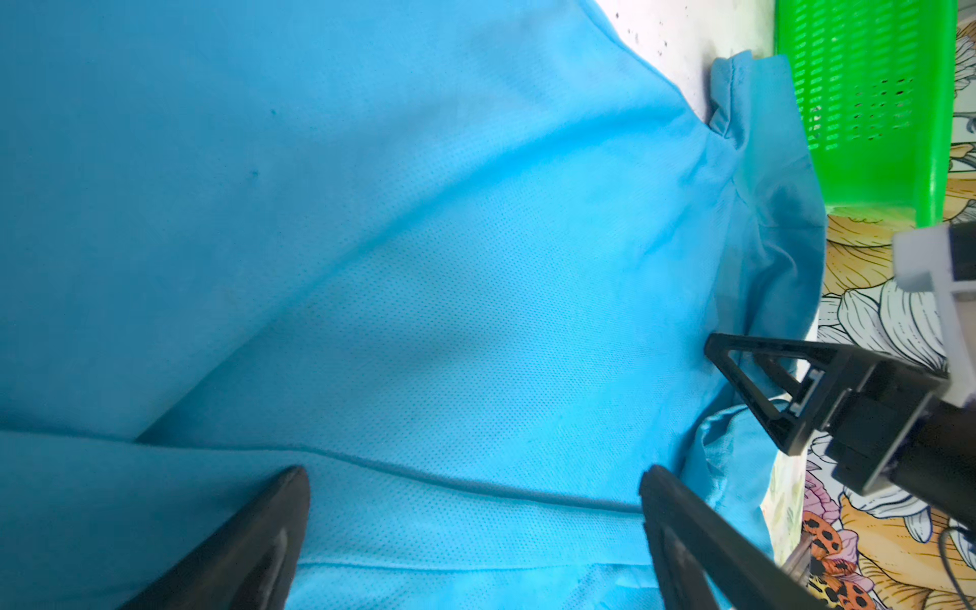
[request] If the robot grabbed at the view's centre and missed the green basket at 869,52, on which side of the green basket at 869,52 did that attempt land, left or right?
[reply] Left.
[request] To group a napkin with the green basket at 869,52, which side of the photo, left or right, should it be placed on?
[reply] Right.
